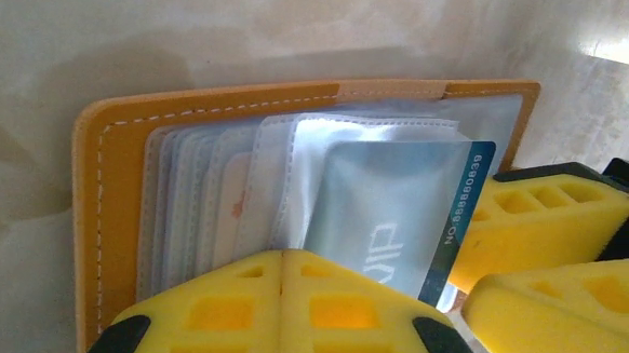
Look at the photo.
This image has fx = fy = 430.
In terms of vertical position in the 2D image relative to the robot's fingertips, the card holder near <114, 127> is further up.
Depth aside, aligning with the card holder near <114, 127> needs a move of 26 mm left and 42 mm up.
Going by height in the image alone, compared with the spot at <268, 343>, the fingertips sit higher.
